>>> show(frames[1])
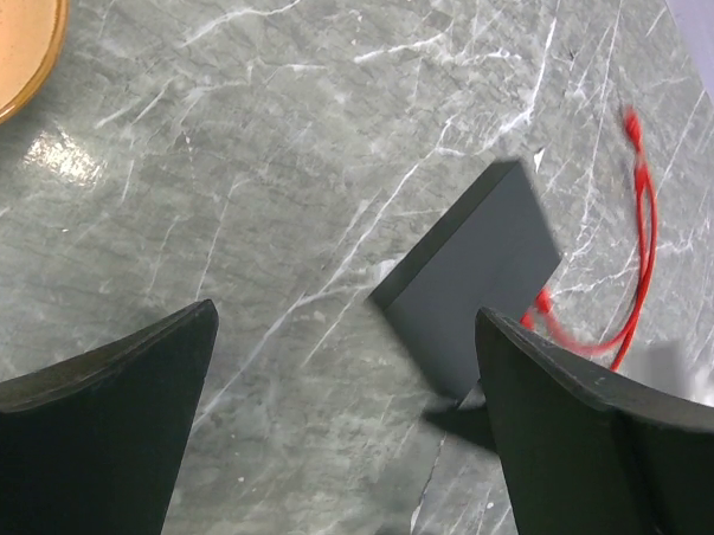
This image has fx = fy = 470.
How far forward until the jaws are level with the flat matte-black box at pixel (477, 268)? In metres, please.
0.127
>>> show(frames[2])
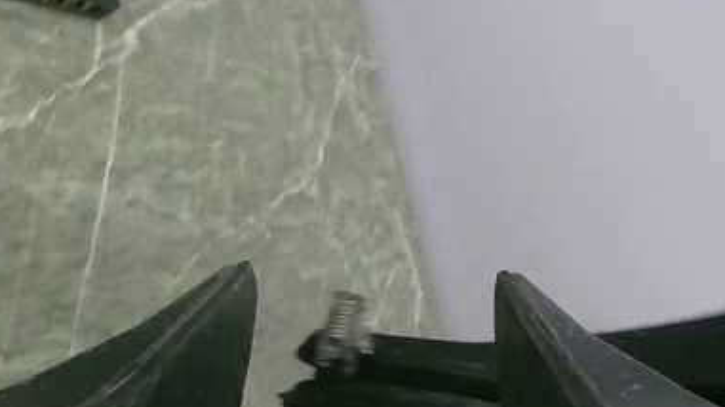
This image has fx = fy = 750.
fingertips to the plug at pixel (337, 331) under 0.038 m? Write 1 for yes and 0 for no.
1
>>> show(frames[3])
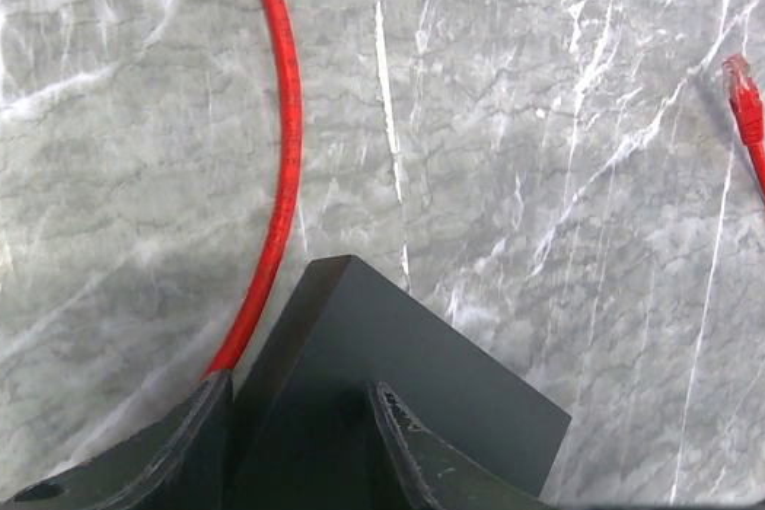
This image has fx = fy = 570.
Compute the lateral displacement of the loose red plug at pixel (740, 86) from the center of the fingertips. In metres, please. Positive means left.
-0.202
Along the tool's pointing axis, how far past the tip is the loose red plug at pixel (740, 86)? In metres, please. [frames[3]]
0.181
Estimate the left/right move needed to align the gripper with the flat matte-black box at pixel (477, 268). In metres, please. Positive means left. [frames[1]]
-0.088
